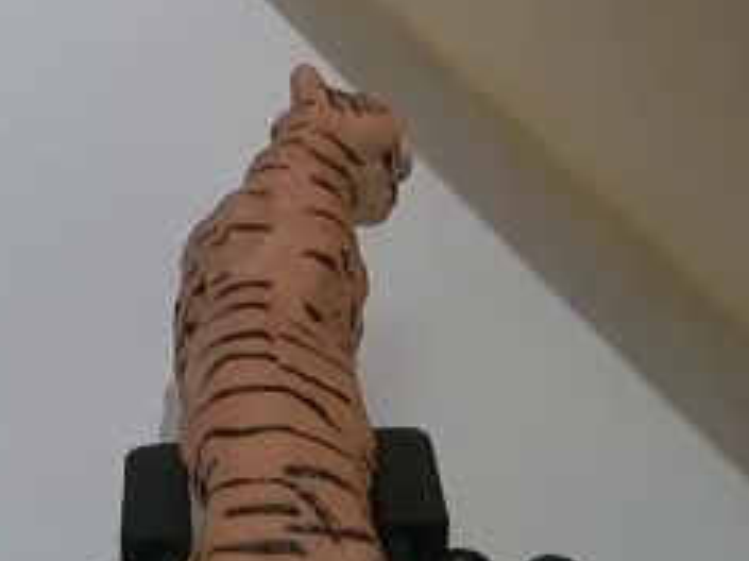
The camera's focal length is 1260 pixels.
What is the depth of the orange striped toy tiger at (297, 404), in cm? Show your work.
Real span ≈ 2.3 cm
Endpoints: (180, 401), (362, 407)
Span in the image = √((362 − 180)² + (407 − 401)²) = 182 px
Distance = focal length × real span / span in the image = 1260 × 2.3 / 182 = 15.9 cm
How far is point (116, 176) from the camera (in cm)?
23.5
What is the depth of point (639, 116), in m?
0.194
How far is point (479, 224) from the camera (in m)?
0.229
